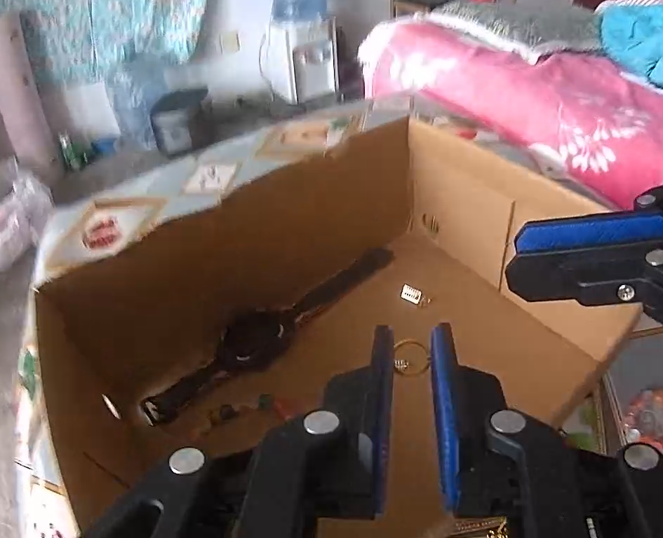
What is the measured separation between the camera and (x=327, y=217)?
1.043 feet

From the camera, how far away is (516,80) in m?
0.559

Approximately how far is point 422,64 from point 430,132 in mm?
491

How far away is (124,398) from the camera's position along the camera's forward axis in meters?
0.277

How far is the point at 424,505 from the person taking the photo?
0.208 m

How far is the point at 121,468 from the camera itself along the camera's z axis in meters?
0.204

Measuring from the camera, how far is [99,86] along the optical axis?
1.604 m

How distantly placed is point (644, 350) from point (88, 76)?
2058mm

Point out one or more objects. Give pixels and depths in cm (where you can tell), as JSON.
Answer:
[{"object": "dark beaded strand", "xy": [236, 410]}, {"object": "pink quilted bed", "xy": [545, 101], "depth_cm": 50.6}, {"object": "black wristwatch", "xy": [257, 347], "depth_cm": 28.8}, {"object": "small gold ring earring", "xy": [411, 354]}, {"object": "open cardboard box", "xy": [555, 194], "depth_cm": 22.6}, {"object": "small pale charm", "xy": [413, 294], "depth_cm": 32.3}]

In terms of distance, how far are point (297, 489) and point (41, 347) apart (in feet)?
0.641

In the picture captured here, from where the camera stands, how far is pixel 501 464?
2.77 inches

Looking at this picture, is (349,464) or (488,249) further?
(488,249)

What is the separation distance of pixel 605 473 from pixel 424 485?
0.176 m

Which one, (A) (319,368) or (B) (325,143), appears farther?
(B) (325,143)

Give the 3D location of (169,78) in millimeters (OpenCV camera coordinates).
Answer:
(-771, -837, 1737)

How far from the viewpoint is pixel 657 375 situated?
0.765 ft

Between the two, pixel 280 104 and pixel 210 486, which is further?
pixel 280 104

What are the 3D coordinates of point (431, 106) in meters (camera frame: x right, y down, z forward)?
(0.143, -0.239, 0.589)
